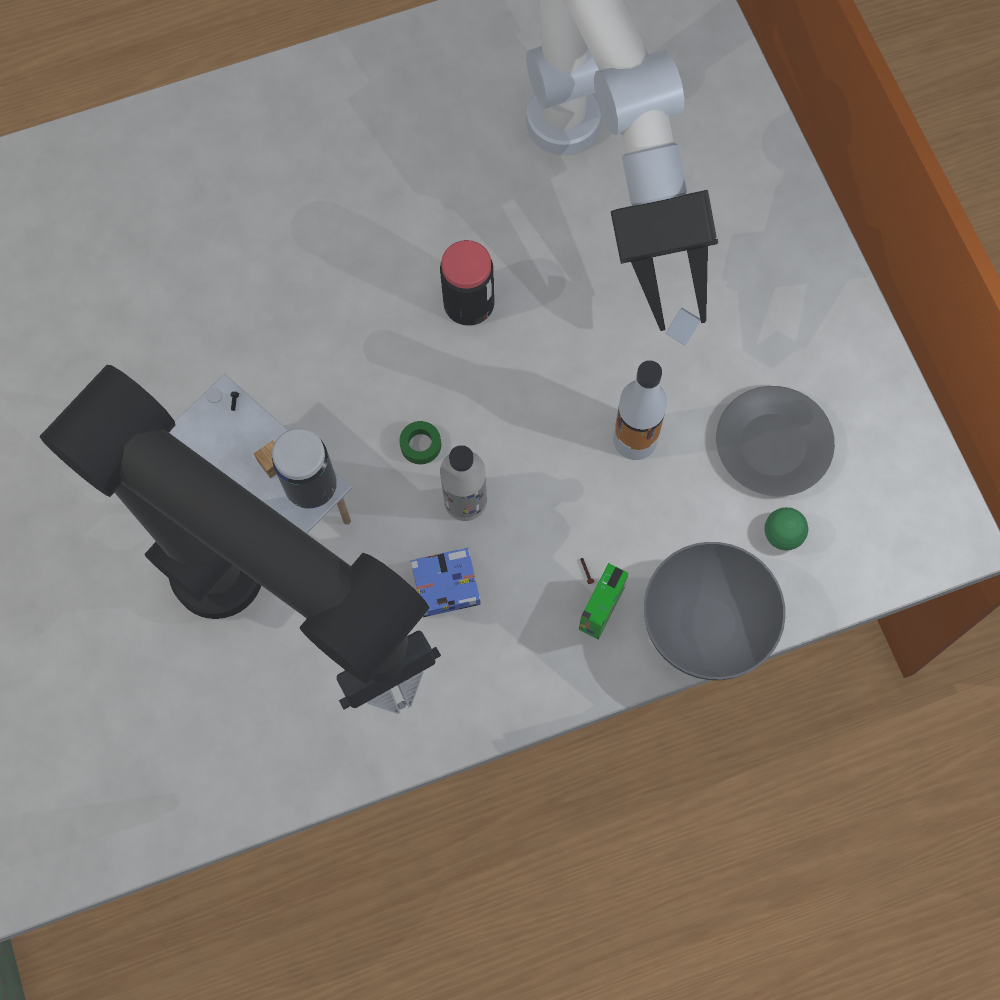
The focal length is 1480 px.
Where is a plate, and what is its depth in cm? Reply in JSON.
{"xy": [775, 441], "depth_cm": 201.5}
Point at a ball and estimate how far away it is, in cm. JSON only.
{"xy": [786, 528], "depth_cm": 192.2}
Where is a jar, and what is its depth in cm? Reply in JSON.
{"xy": [304, 468], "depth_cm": 171.4}
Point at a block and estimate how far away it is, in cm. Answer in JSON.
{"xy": [683, 326], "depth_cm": 191.2}
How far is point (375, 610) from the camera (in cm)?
148.1
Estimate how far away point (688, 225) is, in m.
1.86
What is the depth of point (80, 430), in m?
1.46
